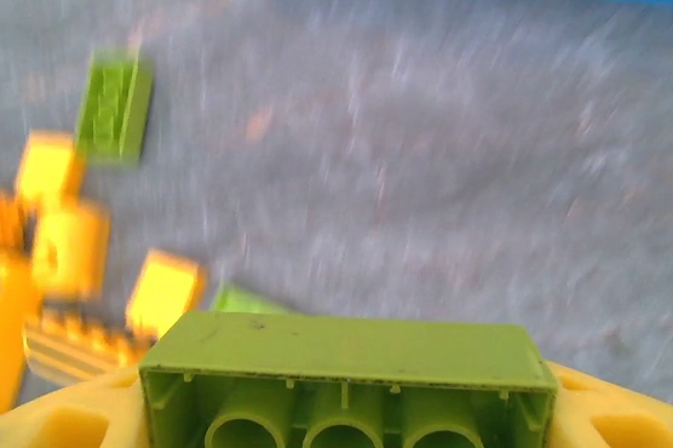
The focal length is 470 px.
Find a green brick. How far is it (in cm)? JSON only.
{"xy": [271, 408], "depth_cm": 7.6}
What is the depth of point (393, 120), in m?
0.287
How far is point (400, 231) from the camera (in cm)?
26.9
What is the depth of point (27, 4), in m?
0.343
